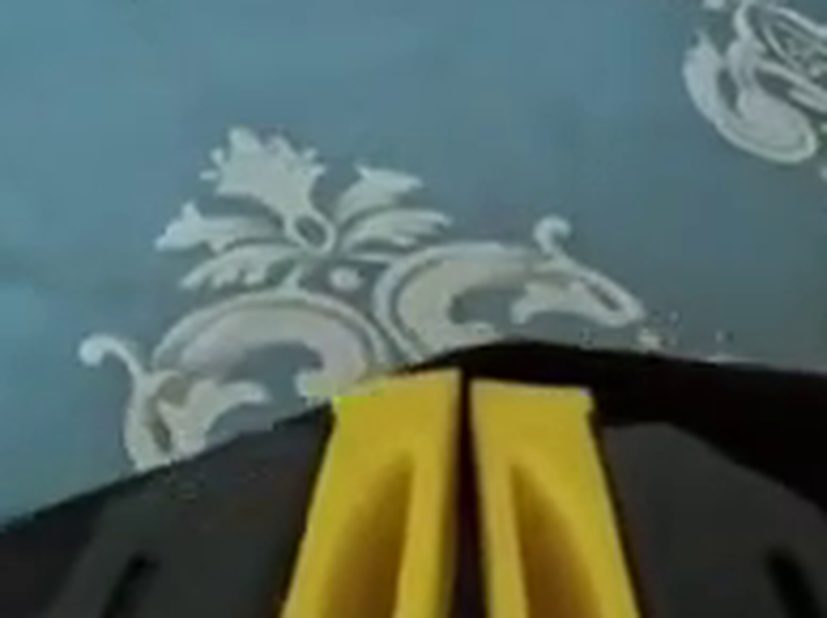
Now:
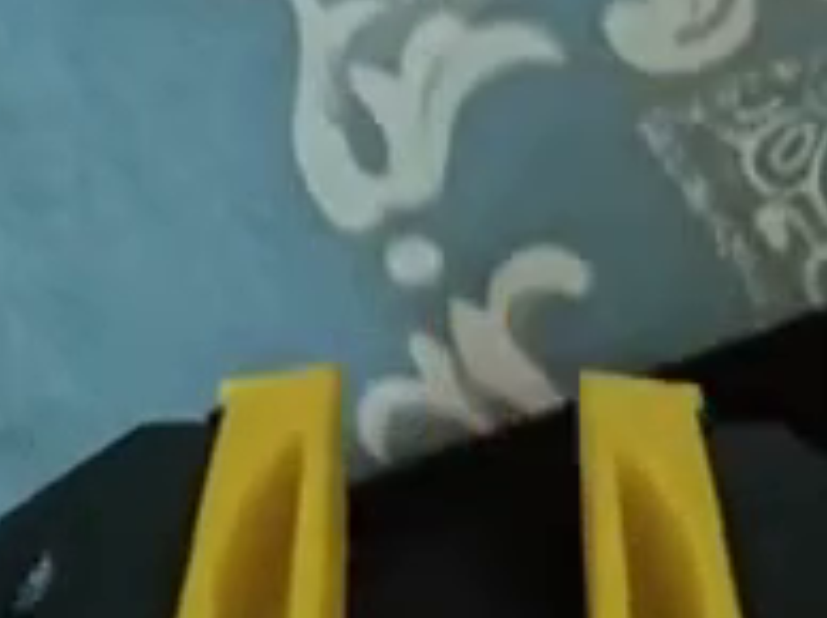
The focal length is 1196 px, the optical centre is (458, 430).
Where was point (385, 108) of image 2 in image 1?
[175, 423]
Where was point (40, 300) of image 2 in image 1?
out of view
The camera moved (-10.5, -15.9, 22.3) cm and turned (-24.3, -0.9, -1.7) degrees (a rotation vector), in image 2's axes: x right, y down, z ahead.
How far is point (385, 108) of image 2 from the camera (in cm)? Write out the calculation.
Same point in image 1: (175, 423)
Lens distortion: small
With the camera's turn undone = (175, 423) rotated by (24.3, 0.9, 1.7) degrees = (176, -127)
Shift in y = -127 - 108 = -235 px
Pixels from centre = -127 - 430 = -557 px
Depth = (focal length * move down - pixels from centre * move ahead) / shift = (1196 * (-15.9) - (-557) * 22.3) / (-235) = (-19016.4 - (-12421.1)) / (-235) = -6595.3 / (-235) = 28.1 cm
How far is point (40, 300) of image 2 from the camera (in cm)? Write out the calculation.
Same point in image 1: out of view, so can't triangulate
Estimated depth ≈ 25.2 cm
